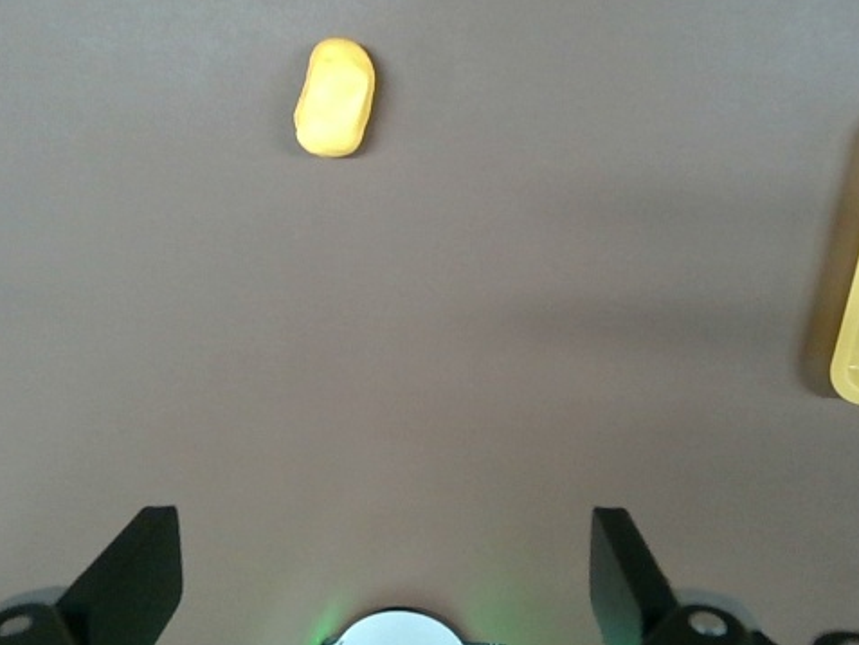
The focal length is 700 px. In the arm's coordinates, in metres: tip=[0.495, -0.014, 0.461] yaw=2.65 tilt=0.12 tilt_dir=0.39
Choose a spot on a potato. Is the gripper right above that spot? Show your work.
Potato: pixel (334, 98)
Going straight down, the gripper lands at: (459, 264)
Gap right in the picture ≈ -0.095 m
Gap up in the picture ≈ 0.141 m
Picture right, in the arm's axes = (cos(yaw), sin(yaw)) = (cos(2.65), sin(2.65)) = (-0.882, 0.472)
Picture up, in the arm's axes = (-sin(yaw), cos(yaw)) = (-0.472, -0.882)
Move = gap right × picture right + gap up × picture up = -0.095 × (-0.882, 0.472) + 0.141 × (-0.472, -0.882) = (0.017, -0.169) m
Goal = tip + move = (0.495, -0.014) + (0.017, -0.169) = (0.512, -0.183) m
Length of the move = √(0.017² + (-0.169)²) = 0.170 m
Lined up (within 0.02 m)? 0.170 ≥ 0.02, so no
